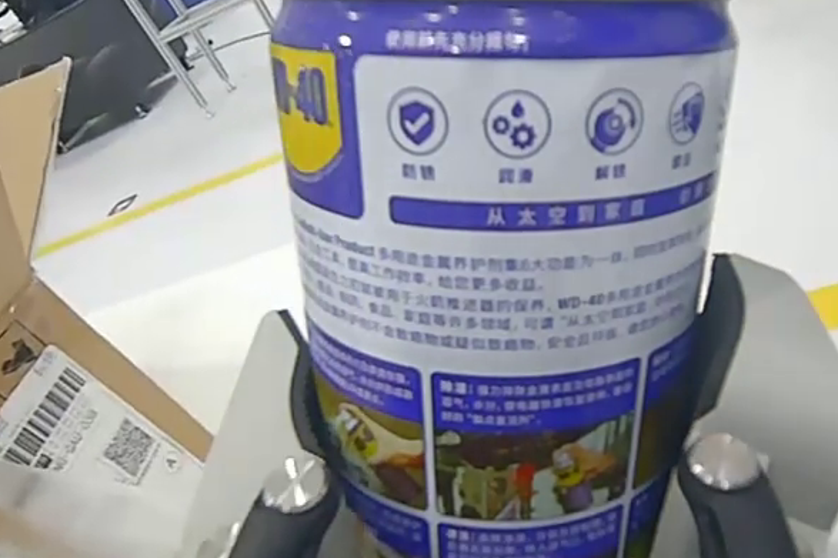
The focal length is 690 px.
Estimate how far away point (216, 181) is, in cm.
270.7
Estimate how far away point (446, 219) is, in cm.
7.5
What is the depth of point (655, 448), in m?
0.098
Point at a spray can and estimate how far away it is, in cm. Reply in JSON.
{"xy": [504, 56], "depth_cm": 6.8}
